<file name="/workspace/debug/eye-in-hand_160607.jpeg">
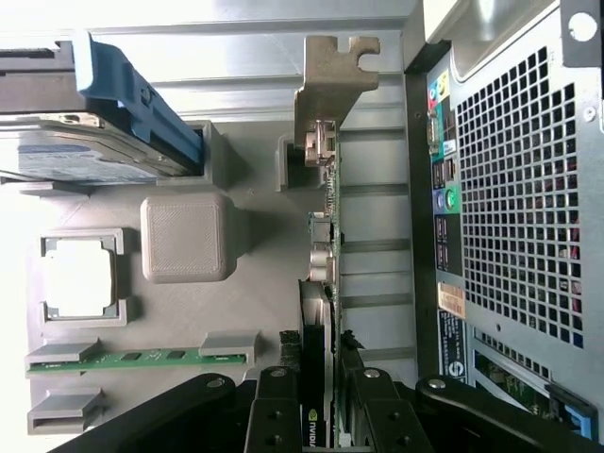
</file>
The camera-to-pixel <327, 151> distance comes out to 13.8cm.
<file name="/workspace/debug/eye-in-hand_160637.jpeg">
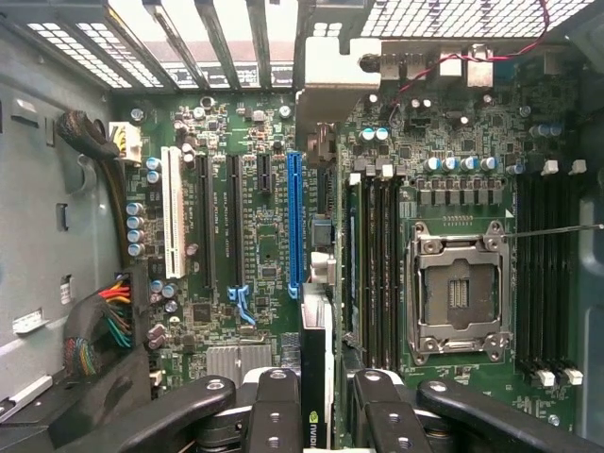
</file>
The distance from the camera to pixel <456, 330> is 26.4cm.
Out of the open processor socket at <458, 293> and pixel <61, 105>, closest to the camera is pixel <61, 105>.
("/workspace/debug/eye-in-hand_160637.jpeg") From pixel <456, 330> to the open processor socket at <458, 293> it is 2.6cm.
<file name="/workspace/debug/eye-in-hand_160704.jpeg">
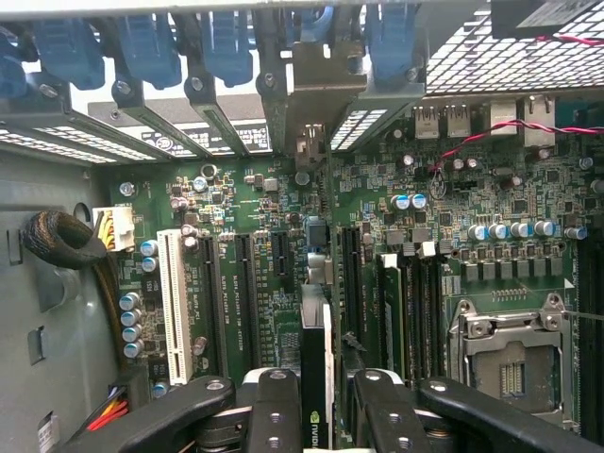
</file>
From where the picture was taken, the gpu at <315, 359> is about 12.2cm away.
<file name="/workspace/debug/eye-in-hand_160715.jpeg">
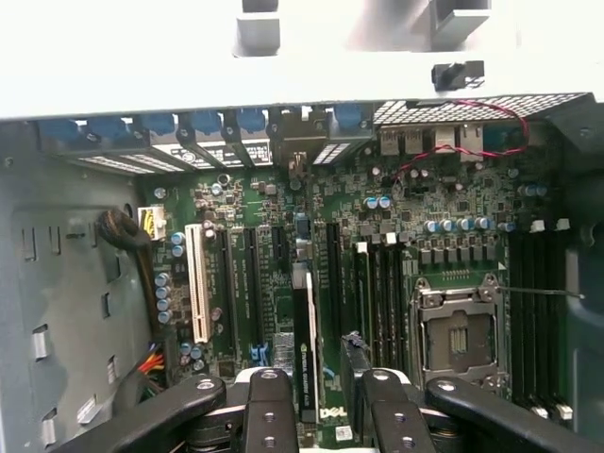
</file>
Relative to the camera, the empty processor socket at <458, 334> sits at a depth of 29.1cm.
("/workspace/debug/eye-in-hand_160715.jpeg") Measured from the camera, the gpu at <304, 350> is 19.9cm away.
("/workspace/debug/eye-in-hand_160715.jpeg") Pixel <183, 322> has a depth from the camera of 27.9cm.
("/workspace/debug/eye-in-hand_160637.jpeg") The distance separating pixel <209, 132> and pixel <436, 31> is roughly 15.4cm.
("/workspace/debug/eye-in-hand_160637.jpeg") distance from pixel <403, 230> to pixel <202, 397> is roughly 20.1cm
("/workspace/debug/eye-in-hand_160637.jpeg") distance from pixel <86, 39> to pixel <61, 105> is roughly 4.3cm
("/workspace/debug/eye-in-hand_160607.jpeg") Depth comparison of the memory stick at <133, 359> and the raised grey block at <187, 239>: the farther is the memory stick.
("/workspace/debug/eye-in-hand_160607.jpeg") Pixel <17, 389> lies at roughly 26.5cm from the camera.
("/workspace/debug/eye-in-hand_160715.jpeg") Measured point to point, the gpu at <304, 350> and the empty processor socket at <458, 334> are 15.4cm apart.
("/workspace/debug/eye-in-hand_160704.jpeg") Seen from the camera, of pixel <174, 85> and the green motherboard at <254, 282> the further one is the green motherboard at <254, 282>.
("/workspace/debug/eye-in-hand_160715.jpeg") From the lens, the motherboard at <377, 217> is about 28.3cm away.
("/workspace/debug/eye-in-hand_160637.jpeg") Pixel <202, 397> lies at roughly 9.0cm from the camera.
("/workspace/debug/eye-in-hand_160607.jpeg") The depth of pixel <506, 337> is 17.4cm.
